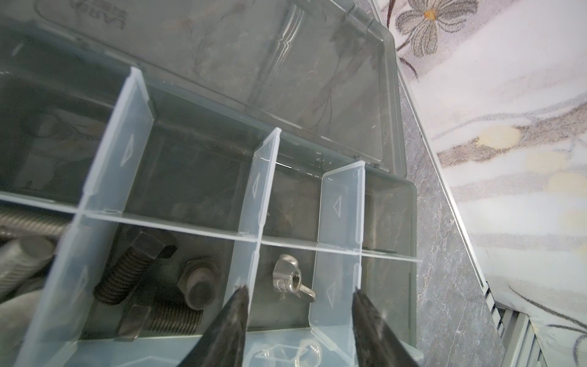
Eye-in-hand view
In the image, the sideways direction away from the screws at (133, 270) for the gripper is right.
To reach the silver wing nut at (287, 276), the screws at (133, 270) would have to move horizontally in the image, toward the right.
